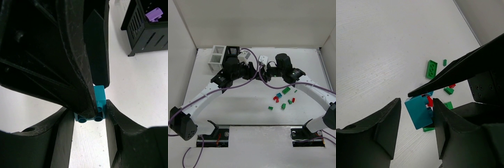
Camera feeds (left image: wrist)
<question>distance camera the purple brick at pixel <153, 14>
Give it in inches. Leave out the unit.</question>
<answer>11.7</answer>
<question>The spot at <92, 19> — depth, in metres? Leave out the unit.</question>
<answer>0.106</answer>
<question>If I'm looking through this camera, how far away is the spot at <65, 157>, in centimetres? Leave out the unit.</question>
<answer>9.6</answer>
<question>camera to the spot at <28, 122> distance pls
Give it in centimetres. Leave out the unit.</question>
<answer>36.8</answer>
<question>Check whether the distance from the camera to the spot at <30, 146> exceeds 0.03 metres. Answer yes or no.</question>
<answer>Yes</answer>
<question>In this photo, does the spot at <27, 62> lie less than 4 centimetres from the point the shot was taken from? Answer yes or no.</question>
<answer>No</answer>
